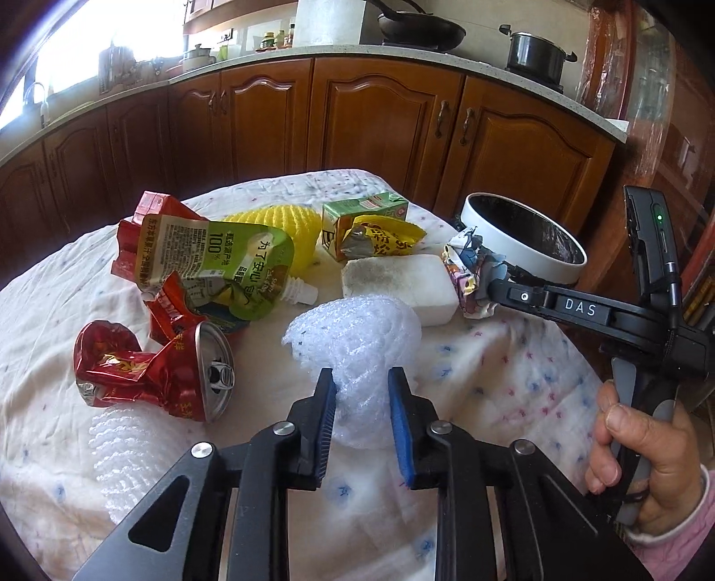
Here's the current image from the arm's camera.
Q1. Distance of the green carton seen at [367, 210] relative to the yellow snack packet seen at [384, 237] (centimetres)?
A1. 3.8 centimetres.

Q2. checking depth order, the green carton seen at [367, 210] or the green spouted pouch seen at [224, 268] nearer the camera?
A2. The green spouted pouch.

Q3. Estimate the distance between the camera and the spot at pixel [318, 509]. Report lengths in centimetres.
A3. 11.5 centimetres.

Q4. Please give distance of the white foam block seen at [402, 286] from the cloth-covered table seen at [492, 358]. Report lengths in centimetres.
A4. 8.5 centimetres.

